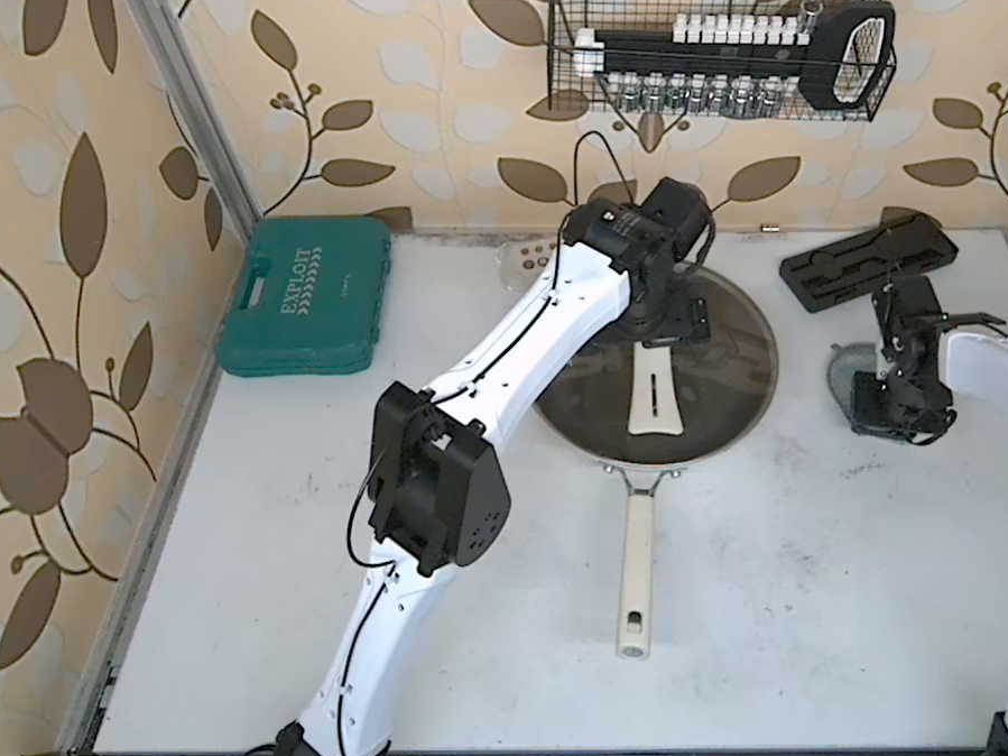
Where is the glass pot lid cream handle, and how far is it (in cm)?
(641, 407), 87.1 cm
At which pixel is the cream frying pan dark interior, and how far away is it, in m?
(643, 460), 0.876 m
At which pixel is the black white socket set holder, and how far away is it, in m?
(705, 65), 0.872 m
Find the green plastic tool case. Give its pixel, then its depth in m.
(315, 291), 1.092 m
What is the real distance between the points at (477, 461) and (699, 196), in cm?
33.7
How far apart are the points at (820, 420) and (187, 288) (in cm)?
82.3
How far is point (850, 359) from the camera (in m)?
1.06
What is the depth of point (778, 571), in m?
0.91
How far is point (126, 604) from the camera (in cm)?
93.2
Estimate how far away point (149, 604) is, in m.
0.89
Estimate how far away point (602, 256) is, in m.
0.65
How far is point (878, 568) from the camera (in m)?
0.91
